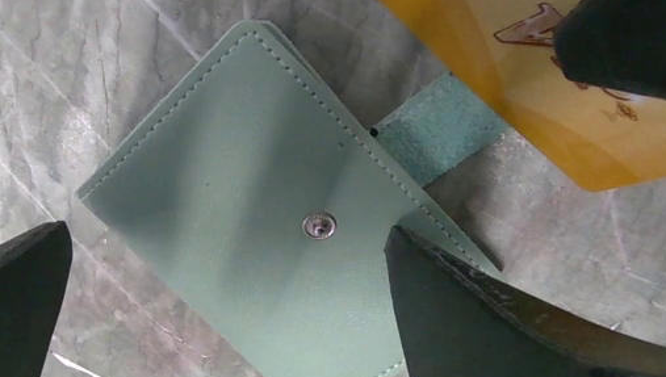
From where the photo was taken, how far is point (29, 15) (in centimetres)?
14.8

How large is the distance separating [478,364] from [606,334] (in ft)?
0.062

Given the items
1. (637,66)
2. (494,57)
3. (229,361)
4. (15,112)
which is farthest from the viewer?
(229,361)

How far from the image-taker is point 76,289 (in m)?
0.187

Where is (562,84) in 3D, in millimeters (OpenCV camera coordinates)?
(51, -24, 135)

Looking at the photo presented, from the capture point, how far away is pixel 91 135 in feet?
0.533

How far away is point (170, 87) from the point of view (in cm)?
15.4

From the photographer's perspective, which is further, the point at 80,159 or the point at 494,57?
the point at 80,159

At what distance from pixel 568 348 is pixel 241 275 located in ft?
0.334

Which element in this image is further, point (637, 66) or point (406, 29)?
point (406, 29)

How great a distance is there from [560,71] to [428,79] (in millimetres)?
30

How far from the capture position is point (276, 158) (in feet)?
0.478

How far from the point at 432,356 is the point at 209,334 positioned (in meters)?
0.098

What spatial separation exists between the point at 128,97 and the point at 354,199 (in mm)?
70

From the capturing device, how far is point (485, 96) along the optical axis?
5.69 inches

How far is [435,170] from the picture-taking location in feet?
0.504

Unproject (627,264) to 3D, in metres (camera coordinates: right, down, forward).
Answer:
(0.078, 0.020, 0.166)

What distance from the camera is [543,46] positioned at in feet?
0.432

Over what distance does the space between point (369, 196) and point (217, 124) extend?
0.143 feet

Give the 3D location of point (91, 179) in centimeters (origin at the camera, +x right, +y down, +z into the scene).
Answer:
(-6.9, -0.3, 15.3)

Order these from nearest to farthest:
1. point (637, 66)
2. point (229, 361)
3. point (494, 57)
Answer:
point (637, 66), point (494, 57), point (229, 361)

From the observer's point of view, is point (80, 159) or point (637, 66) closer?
point (637, 66)

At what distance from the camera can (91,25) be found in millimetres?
148
